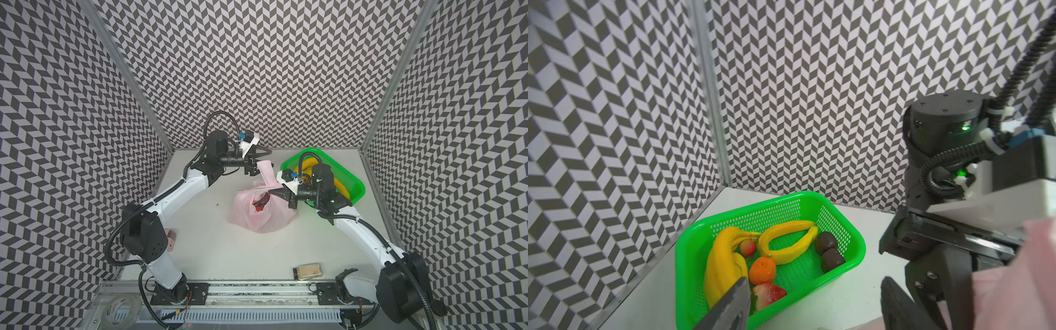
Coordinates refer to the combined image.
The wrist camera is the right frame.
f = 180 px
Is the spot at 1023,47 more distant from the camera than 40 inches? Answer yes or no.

no

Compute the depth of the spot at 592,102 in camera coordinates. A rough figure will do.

approximately 13 inches

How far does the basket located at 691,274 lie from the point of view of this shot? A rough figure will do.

approximately 14 inches

